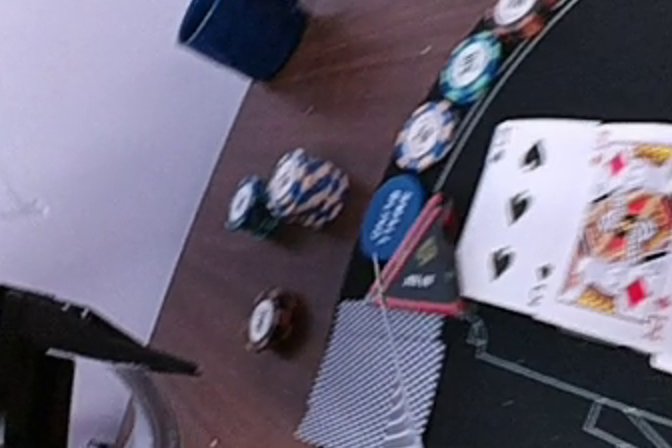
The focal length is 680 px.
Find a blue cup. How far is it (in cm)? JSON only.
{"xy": [249, 25], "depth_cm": 54.9}
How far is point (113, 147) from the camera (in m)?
0.618
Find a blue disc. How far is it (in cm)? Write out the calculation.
Pixel: (395, 205)
Opposite edges: (366, 253), (414, 176)
Apparent size = sqrt((414 - 366)^2 + (253 - 176)^2) = 91 px
Real size ≈ 4.9 cm
Distance = focal length * real size / apparent size = 680 * 4.9 / 91 = 36.6 cm
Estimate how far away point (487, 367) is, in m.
0.276
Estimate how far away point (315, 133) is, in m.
0.486
